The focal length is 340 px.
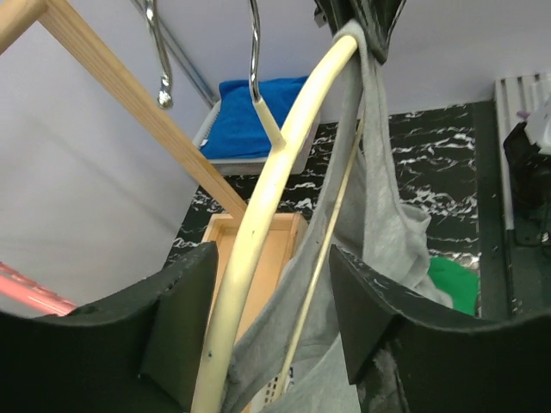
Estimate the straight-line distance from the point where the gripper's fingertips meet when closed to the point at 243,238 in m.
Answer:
0.02

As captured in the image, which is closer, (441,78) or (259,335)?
(259,335)

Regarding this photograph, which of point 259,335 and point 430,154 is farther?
point 430,154

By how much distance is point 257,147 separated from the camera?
0.79 metres

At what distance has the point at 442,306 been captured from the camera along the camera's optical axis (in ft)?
0.27

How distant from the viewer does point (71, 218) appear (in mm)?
657

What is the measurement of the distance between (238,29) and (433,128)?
51.5 cm

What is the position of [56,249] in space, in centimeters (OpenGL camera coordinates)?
(-41.9, -7.5, -63.2)

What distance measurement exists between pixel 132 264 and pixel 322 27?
696 mm

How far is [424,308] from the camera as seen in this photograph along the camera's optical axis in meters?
0.08

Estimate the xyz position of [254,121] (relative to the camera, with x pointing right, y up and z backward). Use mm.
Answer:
(-56, 222, -845)

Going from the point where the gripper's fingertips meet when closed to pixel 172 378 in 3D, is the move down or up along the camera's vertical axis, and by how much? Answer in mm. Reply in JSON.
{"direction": "down", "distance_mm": 26}

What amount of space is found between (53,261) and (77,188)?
148 mm

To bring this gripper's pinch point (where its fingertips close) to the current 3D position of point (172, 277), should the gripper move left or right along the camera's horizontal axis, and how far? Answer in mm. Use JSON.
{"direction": "left", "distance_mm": 29}

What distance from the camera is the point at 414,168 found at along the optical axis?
2.324 feet

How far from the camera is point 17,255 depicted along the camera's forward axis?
1.888 feet

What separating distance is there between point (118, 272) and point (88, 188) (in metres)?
0.20

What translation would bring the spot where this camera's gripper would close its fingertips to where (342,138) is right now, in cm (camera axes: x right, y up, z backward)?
(4.5, 6.6, -7.1)

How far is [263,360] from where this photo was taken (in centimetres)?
17.7

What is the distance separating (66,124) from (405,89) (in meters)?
0.74

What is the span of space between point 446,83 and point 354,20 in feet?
2.29

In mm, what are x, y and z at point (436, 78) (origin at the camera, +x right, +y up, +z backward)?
(369, 304, -771)

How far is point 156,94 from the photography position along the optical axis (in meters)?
0.84

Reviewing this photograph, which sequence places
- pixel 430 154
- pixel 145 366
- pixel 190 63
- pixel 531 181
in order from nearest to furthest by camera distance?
pixel 145 366 < pixel 531 181 < pixel 430 154 < pixel 190 63

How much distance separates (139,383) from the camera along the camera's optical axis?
0.225ft

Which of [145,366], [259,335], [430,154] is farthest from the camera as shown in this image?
[430,154]

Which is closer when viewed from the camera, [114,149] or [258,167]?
[114,149]
